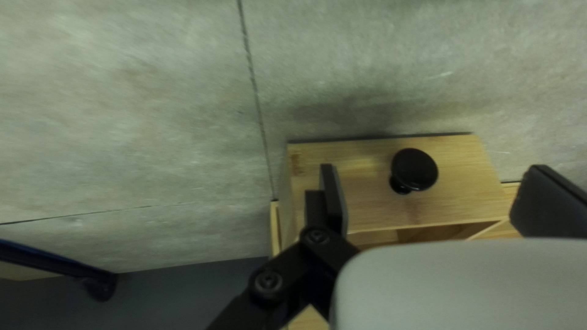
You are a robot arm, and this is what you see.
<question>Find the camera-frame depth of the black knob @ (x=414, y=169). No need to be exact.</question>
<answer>The camera is 21 centimeters from the black knob @ (x=414, y=169).</answer>
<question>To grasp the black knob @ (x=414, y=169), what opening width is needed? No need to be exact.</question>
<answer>Roughly 3 centimeters.</answer>
